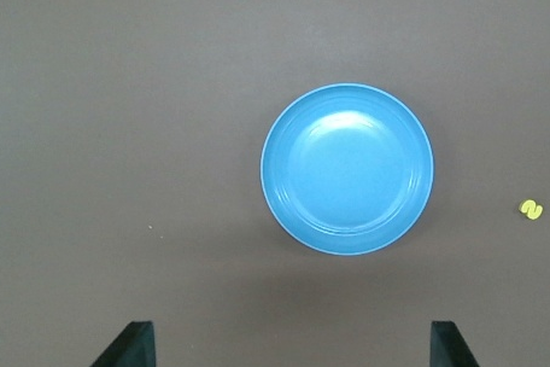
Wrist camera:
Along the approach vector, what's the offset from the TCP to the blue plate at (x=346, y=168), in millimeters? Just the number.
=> 390
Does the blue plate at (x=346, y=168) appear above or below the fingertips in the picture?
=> above
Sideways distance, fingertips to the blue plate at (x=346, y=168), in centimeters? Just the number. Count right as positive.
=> +3.7
